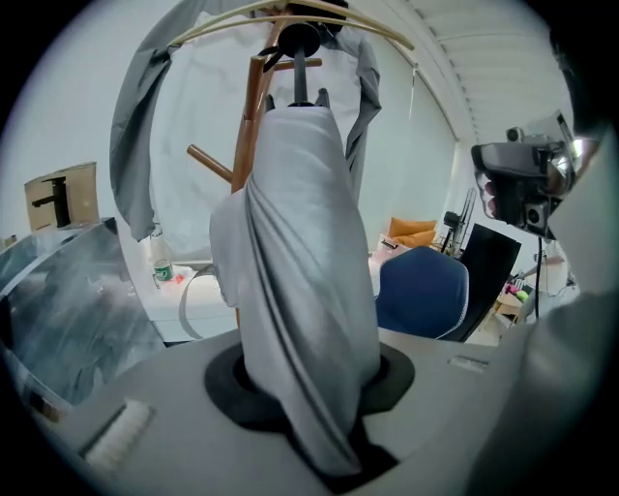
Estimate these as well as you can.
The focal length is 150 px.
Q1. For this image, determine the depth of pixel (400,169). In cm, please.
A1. I'd estimate 112.6 cm.

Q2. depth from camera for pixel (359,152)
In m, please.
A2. I'd estimate 0.300 m.

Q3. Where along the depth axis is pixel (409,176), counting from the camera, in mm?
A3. Around 1222 mm.

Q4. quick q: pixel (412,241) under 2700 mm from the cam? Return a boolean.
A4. true

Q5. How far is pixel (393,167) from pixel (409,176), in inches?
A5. Looks like 12.6 in.

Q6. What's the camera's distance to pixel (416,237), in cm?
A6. 110.1 cm.

